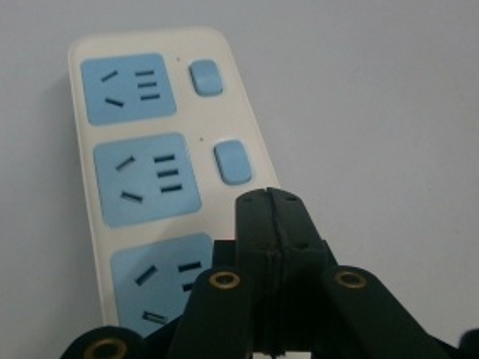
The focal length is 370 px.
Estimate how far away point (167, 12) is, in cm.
21.1
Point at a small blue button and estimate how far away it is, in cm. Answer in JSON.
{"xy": [231, 159], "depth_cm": 14.3}
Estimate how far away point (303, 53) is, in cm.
21.4
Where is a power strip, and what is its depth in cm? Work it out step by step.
Pixel: (174, 155)
Edges: (85, 190), (270, 164)
Span in the image = sqrt((270 - 85)^2 + (190 - 164)^2) = 187 px
True span ≈ 7.0 cm
Depth = focal length * true span / span in the image = 370 * 7.0 / 187 = 13.9 cm
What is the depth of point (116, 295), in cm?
11.7
